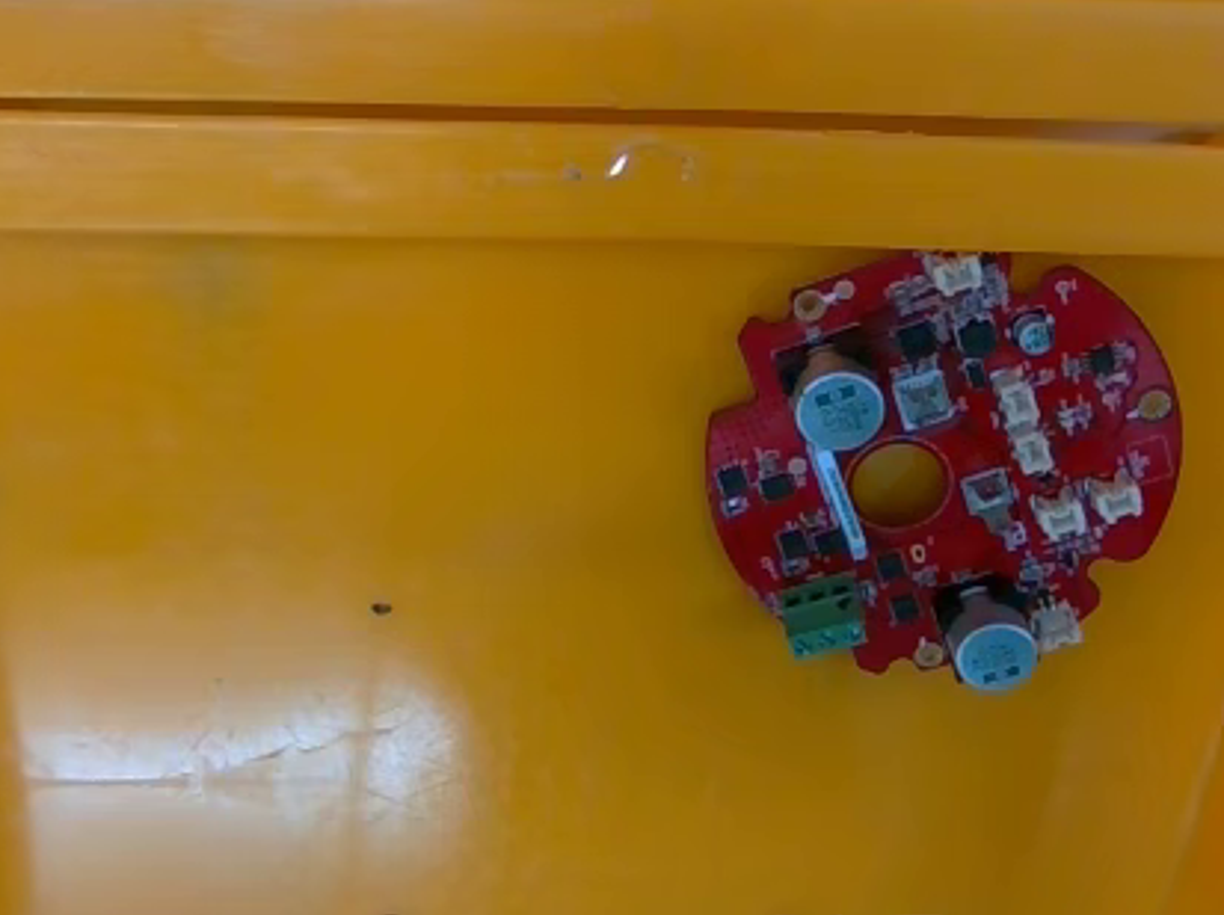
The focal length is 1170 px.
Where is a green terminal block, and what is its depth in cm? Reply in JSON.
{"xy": [819, 614], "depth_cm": 23.4}
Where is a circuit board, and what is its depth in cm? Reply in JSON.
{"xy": [1041, 436], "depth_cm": 22.1}
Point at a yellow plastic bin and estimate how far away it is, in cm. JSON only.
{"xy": [351, 108], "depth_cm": 14.7}
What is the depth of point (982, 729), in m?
0.263
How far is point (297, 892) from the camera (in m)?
0.267
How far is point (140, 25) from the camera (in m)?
0.139
